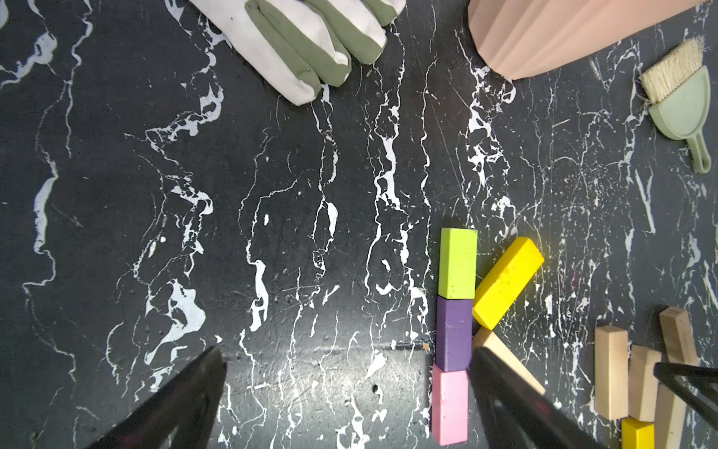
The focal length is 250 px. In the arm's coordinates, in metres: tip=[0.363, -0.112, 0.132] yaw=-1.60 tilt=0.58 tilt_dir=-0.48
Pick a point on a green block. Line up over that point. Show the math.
Green block: pixel (460, 240)
Going straight down, the gripper lands at: (312, 290)
Offset right in the image ≈ 0.134 m
Offset up in the image ≈ 0.038 m
Image right, in the arm's axes = (cos(yaw), sin(yaw)) = (cos(-1.60), sin(-1.60)) = (-0.029, -1.000)
Image up, in the arm's axes = (-sin(yaw), cos(yaw)) = (1.000, -0.029)
Move = offset right × image right + offset up × image up = 0.134 × (-0.029, -1.000) + 0.038 × (1.000, -0.029) = (0.034, -0.135) m
Target = tip + move = (0.363, -0.112) + (0.034, -0.135) = (0.397, -0.247) m
Distance to move = √(0.034² + (-0.135)²) = 0.139 m
Lined up already (within 0.02 m)? 0.139 ≥ 0.02, so no
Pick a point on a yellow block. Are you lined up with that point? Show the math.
Yellow block: pixel (499, 289)
Going straight down, the gripper lands at: (312, 290)
Offset right in the image ≈ 0.177 m
Offset up in the image ≈ -0.006 m
Image right, in the arm's axes = (cos(yaw), sin(yaw)) = (cos(-1.60), sin(-1.60)) = (-0.029, -1.000)
Image up, in the arm's axes = (-sin(yaw), cos(yaw)) = (1.000, -0.029)
Move = offset right × image right + offset up × image up = 0.177 × (-0.029, -1.000) + (-0.006) × (1.000, -0.029) = (-0.011, -0.177) m
Target = tip + move = (0.363, -0.112) + (-0.011, -0.177) = (0.352, -0.289) m
Distance to move = √((-0.011)² + (-0.177)²) = 0.177 m
Lined up (within 0.02 m)? 0.177 ≥ 0.02, so no
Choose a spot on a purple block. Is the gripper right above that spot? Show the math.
Purple block: pixel (454, 317)
Going straight down, the gripper lands at: (312, 290)
Offset right in the image ≈ 0.127 m
Offset up in the image ≈ -0.026 m
Image right, in the arm's axes = (cos(yaw), sin(yaw)) = (cos(-1.60), sin(-1.60)) = (-0.029, -1.000)
Image up, in the arm's axes = (-sin(yaw), cos(yaw)) = (1.000, -0.029)
Move = offset right × image right + offset up × image up = 0.127 × (-0.029, -1.000) + (-0.026) × (1.000, -0.029) = (-0.030, -0.126) m
Target = tip + move = (0.363, -0.112) + (-0.030, -0.126) = (0.333, -0.238) m
Distance to move = √((-0.030)² + (-0.126)²) = 0.130 m
Lined up (within 0.02 m)? 0.130 ≥ 0.02, so no
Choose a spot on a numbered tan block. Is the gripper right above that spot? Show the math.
Numbered tan block: pixel (611, 337)
Going straight down, the gripper lands at: (312, 290)
Offset right in the image ≈ 0.327 m
Offset up in the image ≈ -0.064 m
Image right, in the arm's axes = (cos(yaw), sin(yaw)) = (cos(-1.60), sin(-1.60)) = (-0.029, -1.000)
Image up, in the arm's axes = (-sin(yaw), cos(yaw)) = (1.000, -0.029)
Move = offset right × image right + offset up × image up = 0.327 × (-0.029, -1.000) + (-0.064) × (1.000, -0.029) = (-0.073, -0.325) m
Target = tip + move = (0.363, -0.112) + (-0.073, -0.325) = (0.290, -0.437) m
Distance to move = √((-0.073)² + (-0.325)²) = 0.333 m
Lined up (within 0.02 m)? 0.333 ≥ 0.02, so no
